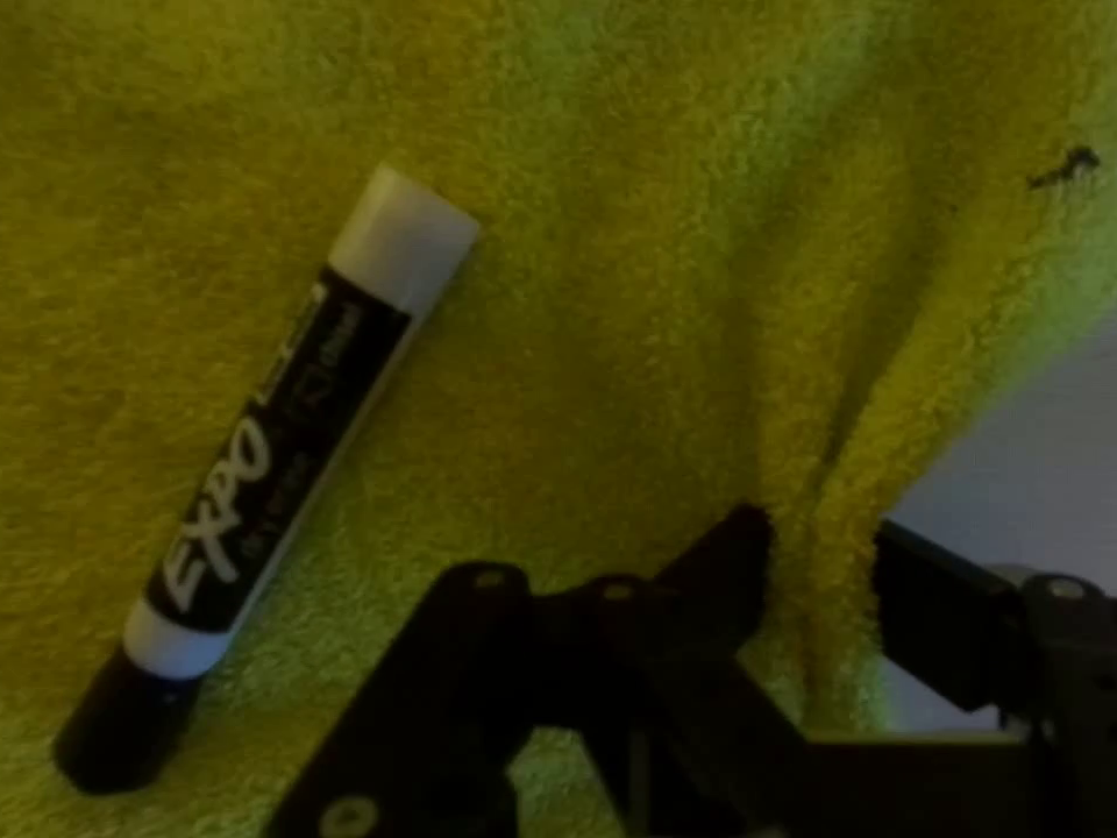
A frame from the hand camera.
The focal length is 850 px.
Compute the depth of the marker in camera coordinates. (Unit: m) 0.144 metres.
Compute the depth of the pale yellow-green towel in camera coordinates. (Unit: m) 0.151 metres.
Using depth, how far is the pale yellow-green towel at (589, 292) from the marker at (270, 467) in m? 0.062 metres.
